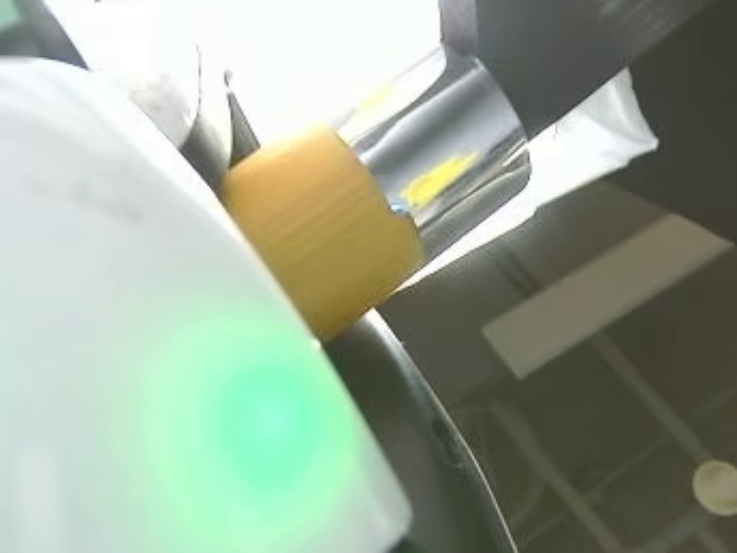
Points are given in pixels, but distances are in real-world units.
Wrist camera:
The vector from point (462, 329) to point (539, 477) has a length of 57 centimetres.
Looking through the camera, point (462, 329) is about 236 centimetres away.
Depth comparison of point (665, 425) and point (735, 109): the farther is point (665, 425).
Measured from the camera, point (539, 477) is 236 centimetres away.
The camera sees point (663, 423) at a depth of 241 centimetres.
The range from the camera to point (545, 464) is 238 centimetres.
